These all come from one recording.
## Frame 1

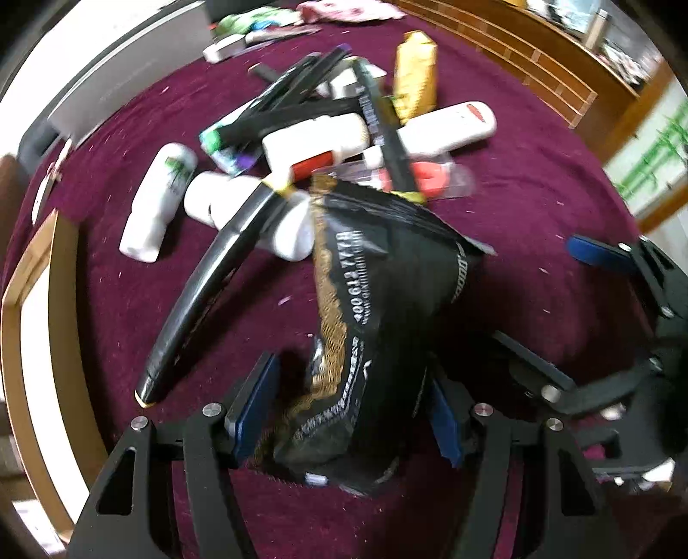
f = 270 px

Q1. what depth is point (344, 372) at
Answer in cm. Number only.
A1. 7.5

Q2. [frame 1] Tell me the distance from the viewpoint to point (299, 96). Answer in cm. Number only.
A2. 12.6

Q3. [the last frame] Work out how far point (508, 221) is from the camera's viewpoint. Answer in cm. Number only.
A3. 14.6

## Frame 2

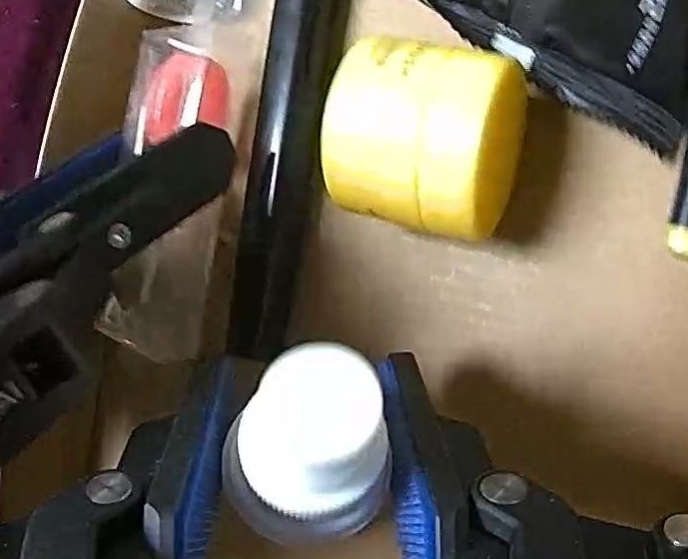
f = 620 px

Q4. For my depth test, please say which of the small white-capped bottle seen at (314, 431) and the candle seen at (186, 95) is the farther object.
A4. candle

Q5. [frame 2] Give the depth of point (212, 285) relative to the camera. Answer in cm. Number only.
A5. 17.1

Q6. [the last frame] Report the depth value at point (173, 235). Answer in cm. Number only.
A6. 14.9

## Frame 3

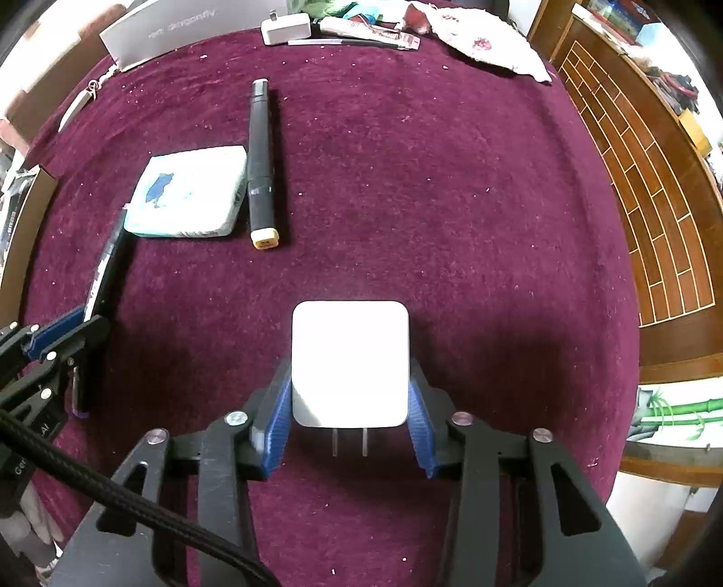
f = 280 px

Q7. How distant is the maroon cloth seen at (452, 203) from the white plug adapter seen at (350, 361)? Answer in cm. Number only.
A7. 10.8

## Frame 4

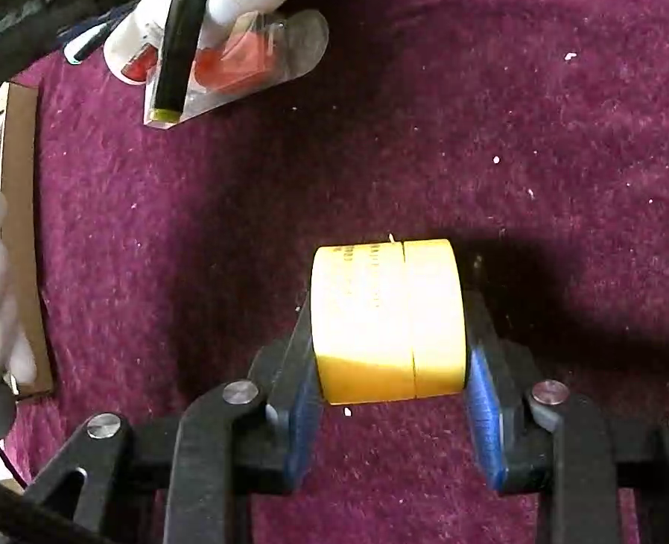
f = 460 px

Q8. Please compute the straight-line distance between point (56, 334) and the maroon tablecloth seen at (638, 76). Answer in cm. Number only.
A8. 39.0

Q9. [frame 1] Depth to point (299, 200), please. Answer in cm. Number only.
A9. 11.5

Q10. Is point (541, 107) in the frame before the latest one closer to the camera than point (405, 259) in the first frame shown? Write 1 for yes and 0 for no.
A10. 0

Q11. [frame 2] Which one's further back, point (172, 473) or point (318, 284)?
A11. point (318, 284)

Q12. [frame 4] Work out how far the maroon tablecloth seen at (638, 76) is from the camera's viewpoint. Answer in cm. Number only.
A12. 9.1

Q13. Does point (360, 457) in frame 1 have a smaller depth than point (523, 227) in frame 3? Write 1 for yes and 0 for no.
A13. 1

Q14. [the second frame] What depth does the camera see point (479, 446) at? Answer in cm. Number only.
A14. 9.3

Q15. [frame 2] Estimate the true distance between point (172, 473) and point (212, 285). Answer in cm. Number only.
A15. 9.4

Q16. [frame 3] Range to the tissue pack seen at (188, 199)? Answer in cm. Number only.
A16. 13.2

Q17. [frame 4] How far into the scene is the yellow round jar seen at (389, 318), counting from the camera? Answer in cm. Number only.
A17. 9.5

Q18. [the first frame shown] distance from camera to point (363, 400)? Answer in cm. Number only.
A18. 7.5

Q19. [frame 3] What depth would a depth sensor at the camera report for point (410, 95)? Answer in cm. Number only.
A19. 16.9

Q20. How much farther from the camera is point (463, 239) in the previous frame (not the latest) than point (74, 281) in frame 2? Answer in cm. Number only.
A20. 4.4

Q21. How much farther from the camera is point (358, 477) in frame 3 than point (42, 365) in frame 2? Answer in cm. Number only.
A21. 3.0

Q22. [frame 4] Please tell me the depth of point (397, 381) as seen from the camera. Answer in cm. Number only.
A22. 9.6

